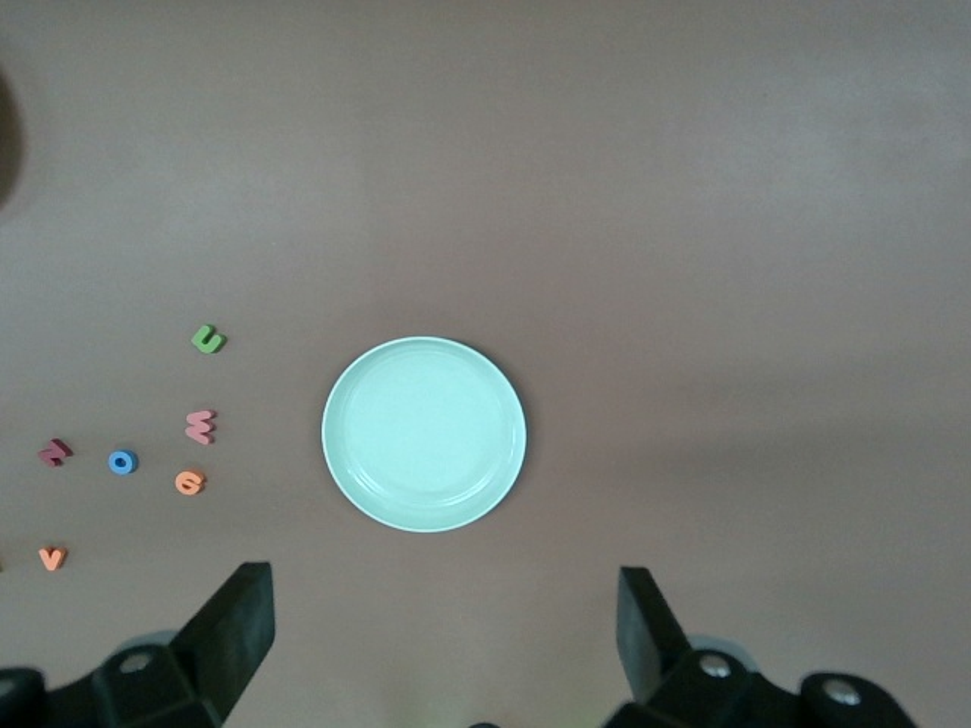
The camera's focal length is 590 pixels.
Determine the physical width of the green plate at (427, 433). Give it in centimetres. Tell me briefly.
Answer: Approximately 20.0 cm.
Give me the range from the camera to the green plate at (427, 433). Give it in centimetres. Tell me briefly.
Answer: Roughly 59.3 cm.
